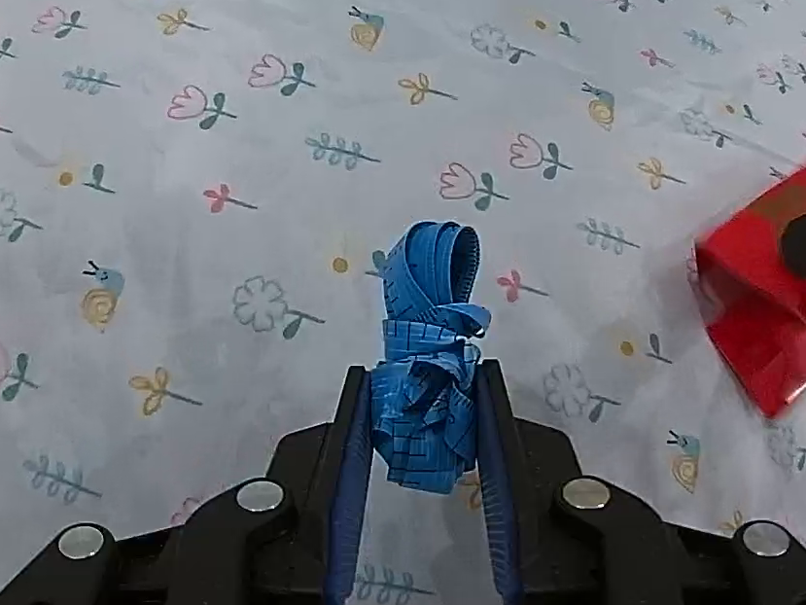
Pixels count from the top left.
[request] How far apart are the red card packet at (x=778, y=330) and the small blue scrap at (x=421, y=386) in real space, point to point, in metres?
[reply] Close to 0.162 meters.
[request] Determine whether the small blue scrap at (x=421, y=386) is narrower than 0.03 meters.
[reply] Yes
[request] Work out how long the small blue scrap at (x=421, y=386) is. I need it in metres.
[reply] Approximately 0.051 meters.
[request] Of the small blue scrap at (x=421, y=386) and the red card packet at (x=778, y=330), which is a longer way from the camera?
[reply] The red card packet is further.
